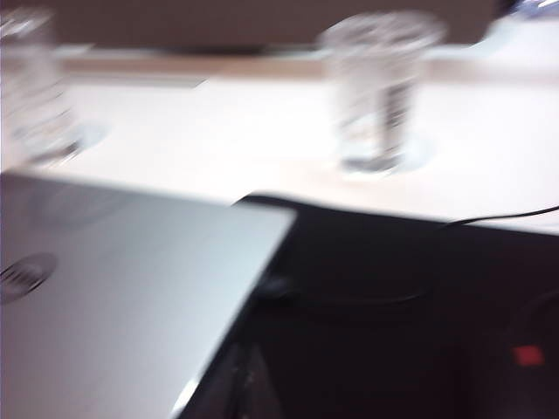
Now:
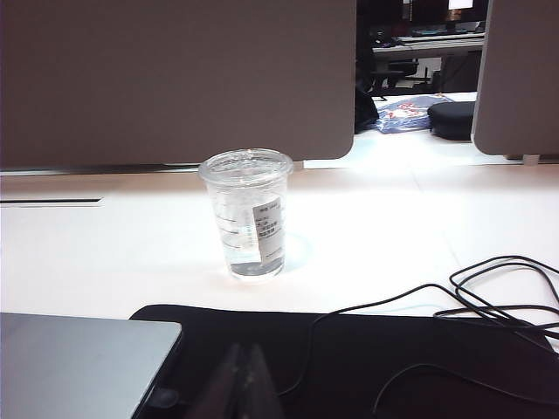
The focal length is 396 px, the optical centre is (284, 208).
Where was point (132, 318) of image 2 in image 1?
[235, 205]
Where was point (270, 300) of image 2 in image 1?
[383, 201]
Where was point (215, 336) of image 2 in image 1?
[325, 231]
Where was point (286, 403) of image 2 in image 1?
[409, 309]
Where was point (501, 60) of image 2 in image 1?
out of view
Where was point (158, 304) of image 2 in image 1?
[261, 195]
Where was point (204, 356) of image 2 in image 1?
[315, 249]
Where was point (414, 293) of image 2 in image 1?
out of view
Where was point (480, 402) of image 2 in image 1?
out of view
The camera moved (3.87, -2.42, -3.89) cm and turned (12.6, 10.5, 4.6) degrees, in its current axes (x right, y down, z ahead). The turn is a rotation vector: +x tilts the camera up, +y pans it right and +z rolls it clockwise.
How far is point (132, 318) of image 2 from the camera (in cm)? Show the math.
Same point in image 1: (235, 205)
Lens distortion: small
Corrected for the turn = (235, 205) rotated by (-12.6, -10.5, -4.6) degrees = (160, 303)
Shift in x = 160 - 132 = 28 px
Pixels from centre = 160 - 284 = -124 px
Depth = (focal length * move right - pixels from centre * move ahead) / shift = (396 * 3.87 - (-124) * (-3.89)) / 28 = (1532.52 - 482.36) / 28 = 1050.16 / 28 = 37.5 cm
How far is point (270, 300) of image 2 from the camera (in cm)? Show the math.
Same point in image 1: (383, 201)
Lens distortion: small
Corrected for the turn = (383, 201) rotated by (-12.6, -10.5, -4.6) degrees = (312, 283)
Shift in x = 312 - 270 = 42 px
Pixels from centre = 312 - 284 = 28 px
Depth = (focal length * move right - pixels from centre * move ahead) / shift = (396 * 3.87 - 28 * (-3.89)) / 42 = (1532.52 - (-108.92)) / 42 = 1641.44 / 42 = 39.1 cm
